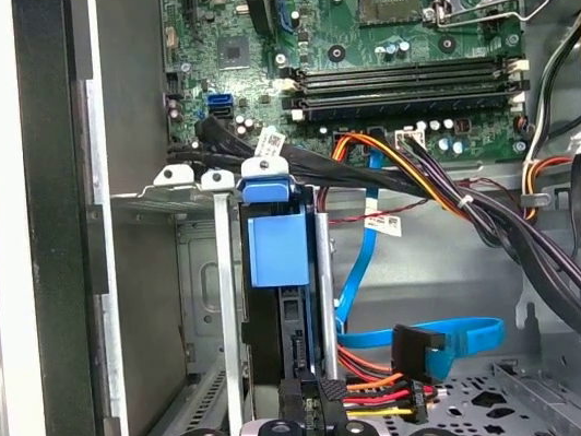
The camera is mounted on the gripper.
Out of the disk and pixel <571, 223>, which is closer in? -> Looks like the disk.
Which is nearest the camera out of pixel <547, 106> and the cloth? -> I can't tell, because I don't see any cloth.
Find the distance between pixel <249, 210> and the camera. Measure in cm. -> Maybe 16.1 centimeters.
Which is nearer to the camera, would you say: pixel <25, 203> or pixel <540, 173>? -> Pixel <25, 203> is nearer.
